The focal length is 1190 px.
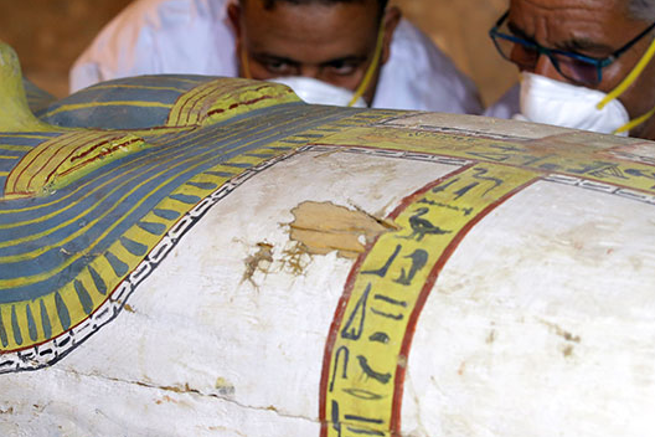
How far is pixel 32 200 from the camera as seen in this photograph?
1686 millimetres

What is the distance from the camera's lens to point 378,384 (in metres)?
1.32

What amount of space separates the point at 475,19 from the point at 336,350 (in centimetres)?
299

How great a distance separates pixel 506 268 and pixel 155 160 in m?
0.60

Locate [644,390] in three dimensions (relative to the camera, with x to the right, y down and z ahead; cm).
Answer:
(32, 17, 123)

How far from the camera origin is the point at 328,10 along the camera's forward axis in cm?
270

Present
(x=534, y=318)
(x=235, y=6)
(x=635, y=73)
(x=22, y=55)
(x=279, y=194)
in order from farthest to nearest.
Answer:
(x=22, y=55) → (x=235, y=6) → (x=635, y=73) → (x=279, y=194) → (x=534, y=318)

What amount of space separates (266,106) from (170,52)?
1244mm

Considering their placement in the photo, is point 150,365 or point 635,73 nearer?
point 150,365

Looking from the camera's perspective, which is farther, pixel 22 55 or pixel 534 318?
pixel 22 55

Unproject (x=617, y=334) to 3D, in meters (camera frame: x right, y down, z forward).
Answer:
(0.30, 0.12, 1.27)

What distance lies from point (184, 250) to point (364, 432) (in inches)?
13.8

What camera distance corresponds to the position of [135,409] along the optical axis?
1.47 m

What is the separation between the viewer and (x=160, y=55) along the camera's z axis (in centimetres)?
320

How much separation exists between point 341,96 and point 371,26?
0.66ft

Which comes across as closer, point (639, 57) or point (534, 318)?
point (534, 318)

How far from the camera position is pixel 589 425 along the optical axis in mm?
1241

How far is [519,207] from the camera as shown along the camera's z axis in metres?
1.45

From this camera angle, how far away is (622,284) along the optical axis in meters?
1.31

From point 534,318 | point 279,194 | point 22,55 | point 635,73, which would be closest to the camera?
point 534,318

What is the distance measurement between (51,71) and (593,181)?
385 centimetres

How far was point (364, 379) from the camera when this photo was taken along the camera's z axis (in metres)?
1.33

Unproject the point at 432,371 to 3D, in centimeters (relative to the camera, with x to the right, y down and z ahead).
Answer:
(11, 17, 131)
